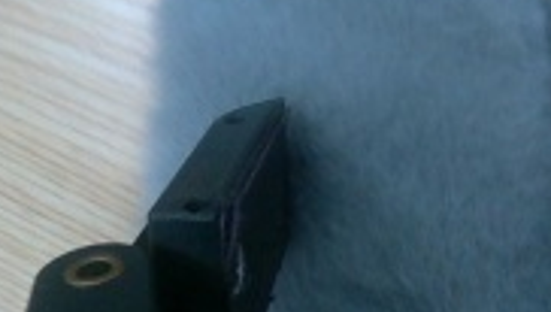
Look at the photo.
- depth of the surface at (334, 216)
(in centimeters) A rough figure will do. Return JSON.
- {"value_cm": 11}
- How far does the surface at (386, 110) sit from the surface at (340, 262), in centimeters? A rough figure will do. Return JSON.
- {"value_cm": 3}
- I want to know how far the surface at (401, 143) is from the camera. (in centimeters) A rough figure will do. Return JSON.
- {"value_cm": 12}
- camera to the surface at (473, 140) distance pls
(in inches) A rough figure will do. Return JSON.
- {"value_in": 5}
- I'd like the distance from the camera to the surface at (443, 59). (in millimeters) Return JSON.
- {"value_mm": 126}
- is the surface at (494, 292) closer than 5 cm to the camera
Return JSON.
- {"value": false}
